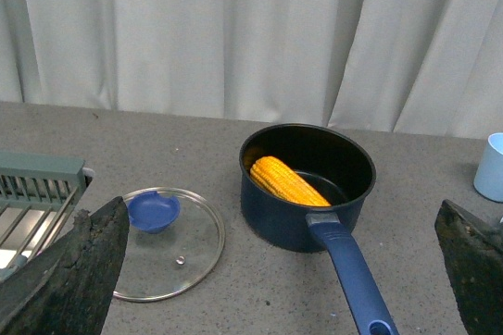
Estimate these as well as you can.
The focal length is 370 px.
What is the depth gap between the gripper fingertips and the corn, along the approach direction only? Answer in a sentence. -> For the fingertips to be even with the corn, the arm must advance 12.8 inches.
